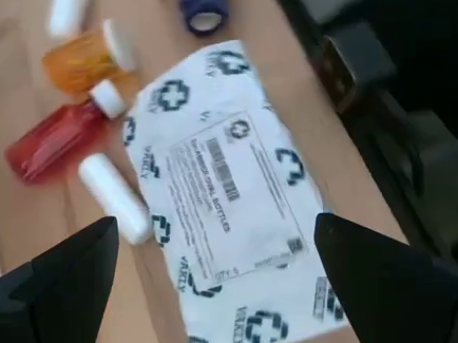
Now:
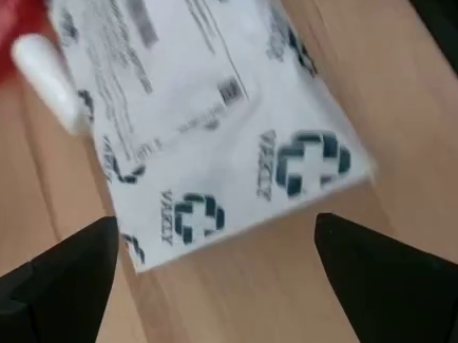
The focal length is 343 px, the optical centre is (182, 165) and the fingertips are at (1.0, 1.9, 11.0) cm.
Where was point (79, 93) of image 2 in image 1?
[154, 217]
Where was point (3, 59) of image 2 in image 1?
[57, 164]
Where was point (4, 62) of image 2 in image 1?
[56, 166]
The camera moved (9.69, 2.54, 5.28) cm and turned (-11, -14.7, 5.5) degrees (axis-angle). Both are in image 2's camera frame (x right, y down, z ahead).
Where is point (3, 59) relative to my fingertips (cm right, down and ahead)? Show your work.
Same point in image 1: (57, 164)
Lens distortion: small
With the camera's turn undone = (57, 164) rotated by (11, 14.7, -5.5) degrees = (146, 106)
Disparity in x = 146 - 3 = 143 px
Pixels from centre = 146 - 182 = -36 px
Depth = (focal length · move right - pixels from centre · move ahead) / disparity = (343 · 9.69 - (-36) · 5.28) / 143 = (3323.67 - (-190.08)) / 143 = 3513.75 / 143 = 24.6 cm
Right of the camera ≈ -13.0 cm
Down from the camera ≈ -7.7 cm
Offset = (right, down, depth) - fingertips = (-13.0, -7.7, 24.6) - (1.0, 1.9, 11.0) = (-14.0, -9.6, 13.6) cm
Between the fingers? no
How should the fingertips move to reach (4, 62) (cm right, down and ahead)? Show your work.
Same point in image 1: (56, 166)
Lens distortion: small
With the camera's turn undone = (56, 166) rotated by (11, 14.7, -5.5) degrees = (146, 109)
Disparity in x = 146 - 4 = 142 px
Pixels from centre = 146 - 182 = -36 px
Depth = (focal length · move right - pixels from centre · move ahead) / disparity = (343 · 9.69 - (-36) · 5.28) / 142 = (3323.67 - (-190.08)) / 142 = 3513.75 / 142 = 24.7 cm
Right of the camera = (x - centre x) · depth / focal length = (4 - 182) · 24.7 / 343 = -12.8 cm
Down from the camera = (y - centre y) · depth / focal length = (62 - 165) · 24.7 / 343 = -7.4 cm
Offset = (right, down, depth) - fingertips = (-12.8, -7.4, 24.7) - (1.0, 1.9, 11.0) = (-13.8, -9.3, 13.7) cm
Between the fingers? no
